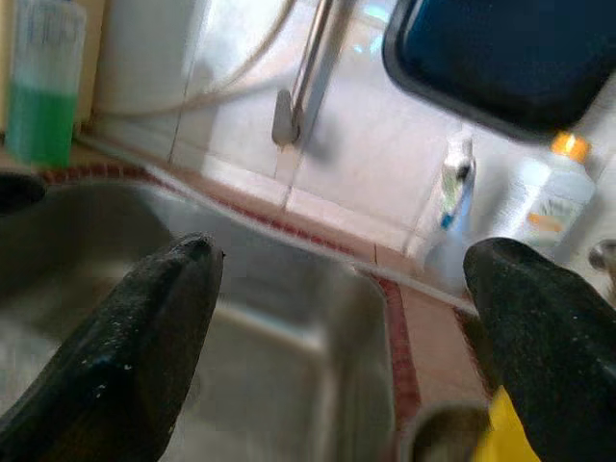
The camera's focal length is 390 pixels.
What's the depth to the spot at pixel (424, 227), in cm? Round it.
55 centimetres.
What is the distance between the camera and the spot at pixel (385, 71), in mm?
499 millimetres.
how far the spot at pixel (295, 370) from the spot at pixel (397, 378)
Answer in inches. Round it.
8 inches.
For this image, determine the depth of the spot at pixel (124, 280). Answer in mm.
71 millimetres.
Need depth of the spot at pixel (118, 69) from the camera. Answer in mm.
547 millimetres.
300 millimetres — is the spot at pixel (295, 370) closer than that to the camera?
No.
